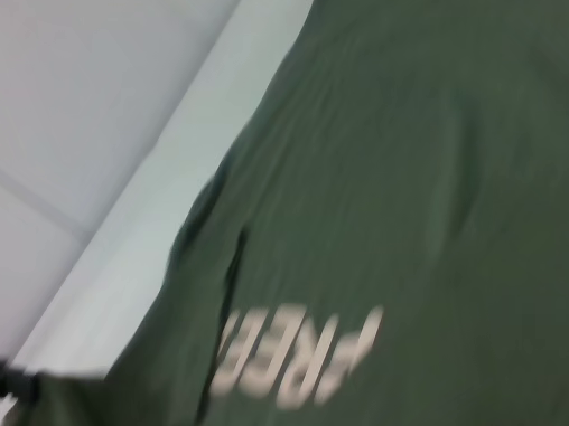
Q1. Let me know the depth of the shirt seen at (x=420, y=236).
(a) 15.9 inches (b) 23.4 inches (c) 34.5 inches (d) 10.8 inches
A1. (a)

Q2. Distance from camera: which is greater, the point at (x=145, y=254) or the point at (x=506, y=75)?
(a) the point at (x=506, y=75) (b) the point at (x=145, y=254)
A2. (b)

Q3. Need depth of the point at (x=537, y=167) from the camera.
(a) 24.7 inches (b) 14.3 inches (c) 8.3 inches (d) 4.8 inches
A3. (b)

Q4. Can you tell how far the point at (x=136, y=201) is from the camera?
(a) 22.0 inches (b) 12.9 inches (c) 7.5 inches (d) 37.5 inches
A4. (d)

